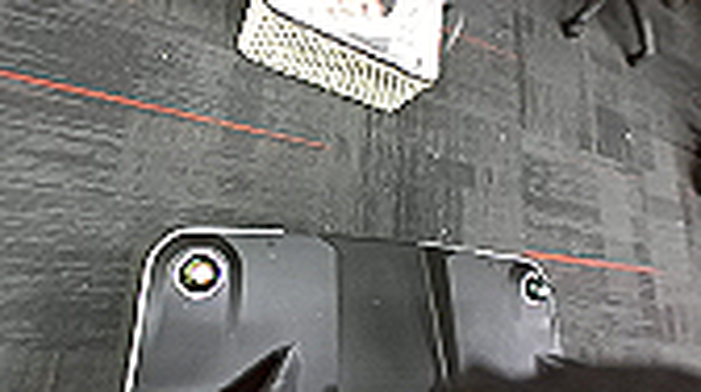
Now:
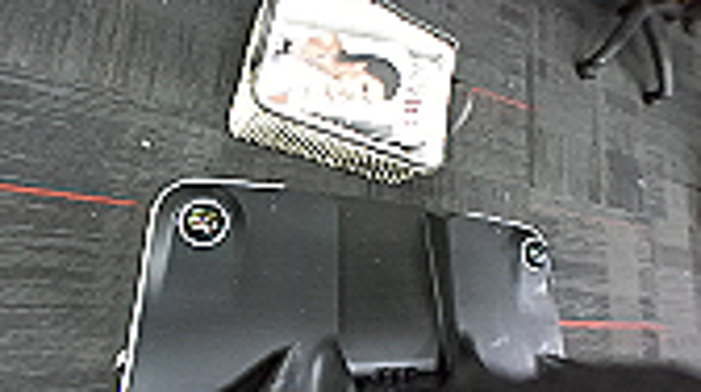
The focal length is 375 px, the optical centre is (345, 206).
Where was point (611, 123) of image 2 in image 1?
[597, 80]
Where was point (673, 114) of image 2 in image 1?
[657, 78]
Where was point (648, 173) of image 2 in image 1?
[636, 128]
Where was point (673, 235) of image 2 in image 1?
[662, 188]
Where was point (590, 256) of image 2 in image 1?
[583, 199]
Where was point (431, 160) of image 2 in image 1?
[427, 72]
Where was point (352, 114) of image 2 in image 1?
[353, 30]
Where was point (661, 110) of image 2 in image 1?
[645, 73]
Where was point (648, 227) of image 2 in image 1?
[638, 178]
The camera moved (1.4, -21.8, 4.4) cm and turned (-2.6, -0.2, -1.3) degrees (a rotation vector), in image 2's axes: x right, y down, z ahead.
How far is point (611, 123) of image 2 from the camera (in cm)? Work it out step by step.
Match in image 1: (597, 80)
Lens distortion: small
With the camera's turn undone = (597, 80) rotated by (2.6, 0.2, 1.3) degrees = (606, 66)
Parallax in y = 66 - 123 = -57 px
Pixels from centre = 66 - 206 = -140 px
Depth = (focal length · move down - pixels from centre · move ahead) / parallax = (375 · (-21.8) - (-140) · 4.4) / (-57) = (-8175 - (-616)) / (-57) = -7559 / (-57) = 132.6 cm
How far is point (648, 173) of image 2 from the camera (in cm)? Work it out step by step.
Match in image 1: (636, 128)
Lens distortion: small
With the camera's turn undone = (636, 128) rotated by (2.6, 0.2, 1.3) degrees = (643, 117)
Parallax in y = 117 - 173 = -56 px
Pixels from centre = 117 - 206 = -89 px
Depth = (focal length · move down - pixels from centre · move ahead) / parallax = (375 · (-21.8) - (-89) · 4.4) / (-56) = (-8175 - (-391.6)) / (-56) = -7783.4 / (-56) = 139.0 cm
